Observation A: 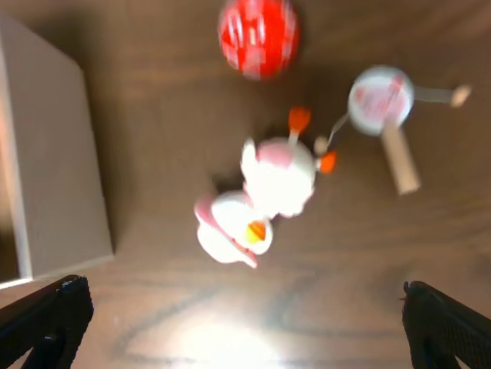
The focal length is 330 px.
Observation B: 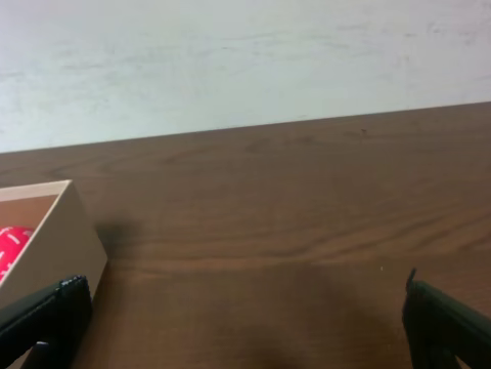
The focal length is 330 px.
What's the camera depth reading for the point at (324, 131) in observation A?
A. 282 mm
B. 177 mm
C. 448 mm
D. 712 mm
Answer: A. 282 mm
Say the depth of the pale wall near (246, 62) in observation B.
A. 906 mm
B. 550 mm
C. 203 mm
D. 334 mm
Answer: B. 550 mm
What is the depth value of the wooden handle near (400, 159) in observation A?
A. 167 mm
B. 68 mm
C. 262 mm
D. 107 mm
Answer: C. 262 mm
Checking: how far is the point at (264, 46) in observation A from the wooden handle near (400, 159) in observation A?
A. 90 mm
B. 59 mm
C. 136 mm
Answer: C. 136 mm
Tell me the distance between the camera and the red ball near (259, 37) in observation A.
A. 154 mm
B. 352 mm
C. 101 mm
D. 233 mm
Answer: D. 233 mm
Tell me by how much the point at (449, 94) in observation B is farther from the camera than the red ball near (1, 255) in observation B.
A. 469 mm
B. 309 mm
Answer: B. 309 mm
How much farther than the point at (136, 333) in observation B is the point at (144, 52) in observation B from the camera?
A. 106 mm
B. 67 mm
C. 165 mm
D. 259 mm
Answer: D. 259 mm
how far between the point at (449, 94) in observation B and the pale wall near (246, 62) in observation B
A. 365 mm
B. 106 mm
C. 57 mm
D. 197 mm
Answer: A. 365 mm
